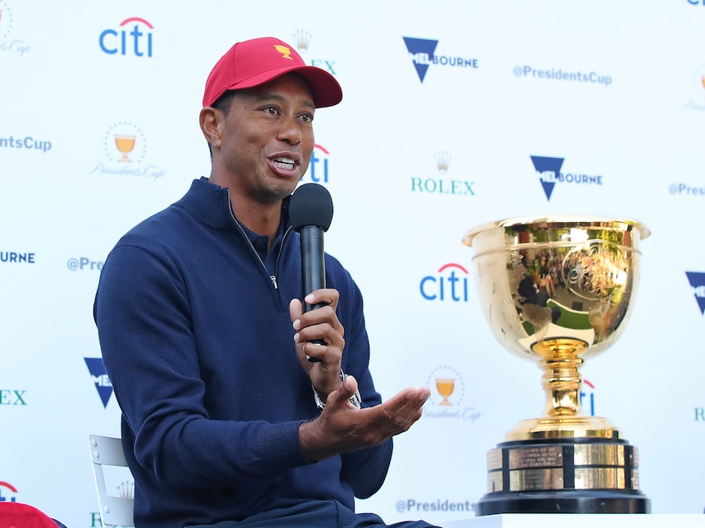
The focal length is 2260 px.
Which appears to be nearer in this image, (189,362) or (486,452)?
(189,362)

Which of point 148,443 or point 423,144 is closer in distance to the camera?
point 148,443

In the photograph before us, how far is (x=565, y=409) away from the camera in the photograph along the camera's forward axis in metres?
5.14

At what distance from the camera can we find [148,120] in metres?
5.42

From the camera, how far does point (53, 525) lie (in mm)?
3448

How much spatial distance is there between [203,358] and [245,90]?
25.8 inches

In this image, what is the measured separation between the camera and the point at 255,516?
12.6 feet

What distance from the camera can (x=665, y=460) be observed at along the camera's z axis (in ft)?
20.0

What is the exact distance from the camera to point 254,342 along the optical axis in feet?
13.5

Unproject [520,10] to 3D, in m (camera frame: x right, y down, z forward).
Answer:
(0.46, -0.70, 6.23)

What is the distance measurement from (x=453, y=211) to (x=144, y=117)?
3.11ft

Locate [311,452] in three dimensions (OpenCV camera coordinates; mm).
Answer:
(-65, 298, 3573)

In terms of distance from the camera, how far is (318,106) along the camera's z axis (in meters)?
4.66

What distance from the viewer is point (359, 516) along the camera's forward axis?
13.4 feet

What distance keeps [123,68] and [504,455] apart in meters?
1.31

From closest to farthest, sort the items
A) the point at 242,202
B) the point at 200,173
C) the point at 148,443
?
the point at 148,443 < the point at 242,202 < the point at 200,173

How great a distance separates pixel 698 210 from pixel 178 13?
5.53 feet

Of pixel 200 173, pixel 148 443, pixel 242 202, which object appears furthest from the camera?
pixel 200 173

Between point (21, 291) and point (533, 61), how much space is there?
1777 millimetres

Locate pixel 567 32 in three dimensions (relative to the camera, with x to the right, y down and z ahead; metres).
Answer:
(0.60, -0.65, 6.30)

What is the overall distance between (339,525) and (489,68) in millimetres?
2396

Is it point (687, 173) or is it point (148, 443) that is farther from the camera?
point (687, 173)

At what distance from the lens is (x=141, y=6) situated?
5472 millimetres
